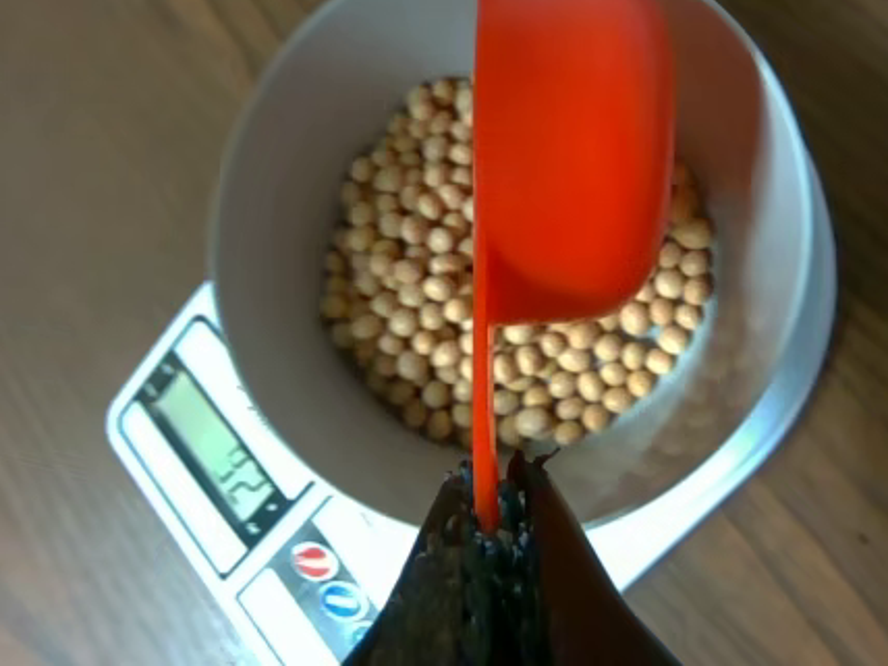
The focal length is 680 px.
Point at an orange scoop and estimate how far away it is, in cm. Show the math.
Pixel: (575, 77)
Edge pixels: (476, 242), (658, 242)
Size in pixels = 658 - 476 = 182 px
Actual size: about 2.8 cm
Distance from the camera = focal length * actual size / size in pixels = 680 * 2.8 / 182 = 10.5 cm
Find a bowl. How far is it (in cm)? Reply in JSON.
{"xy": [386, 36], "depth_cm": 15.2}
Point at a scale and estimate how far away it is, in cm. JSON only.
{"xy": [299, 555], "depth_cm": 20.3}
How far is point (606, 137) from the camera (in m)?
0.095
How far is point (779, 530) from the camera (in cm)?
18.5
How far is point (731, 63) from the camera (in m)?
0.123
